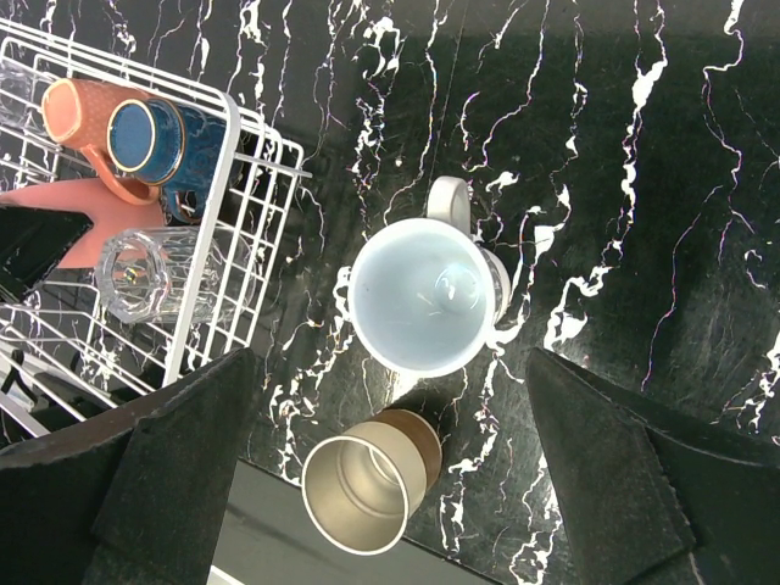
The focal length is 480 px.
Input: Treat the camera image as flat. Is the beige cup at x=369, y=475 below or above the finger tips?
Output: below
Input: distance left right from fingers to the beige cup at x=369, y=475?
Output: 1.7 cm left
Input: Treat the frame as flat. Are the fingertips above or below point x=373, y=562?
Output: above
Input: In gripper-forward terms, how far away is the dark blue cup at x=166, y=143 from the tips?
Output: 21.3 cm
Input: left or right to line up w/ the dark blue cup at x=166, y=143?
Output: left
